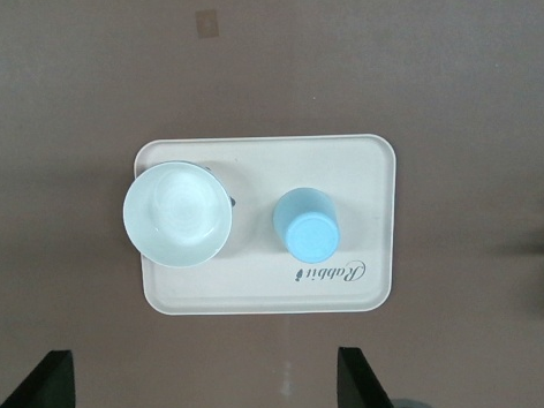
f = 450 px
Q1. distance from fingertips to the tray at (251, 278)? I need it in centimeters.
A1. roughly 40.1 centimeters

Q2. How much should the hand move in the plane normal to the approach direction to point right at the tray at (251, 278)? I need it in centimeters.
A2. right: 2.9 centimeters; down: 8.5 centimeters

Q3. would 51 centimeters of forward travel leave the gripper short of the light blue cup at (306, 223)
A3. nope

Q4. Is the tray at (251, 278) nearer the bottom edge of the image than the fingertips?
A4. nope

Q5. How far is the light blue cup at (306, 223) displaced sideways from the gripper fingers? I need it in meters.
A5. right: 0.081 meters

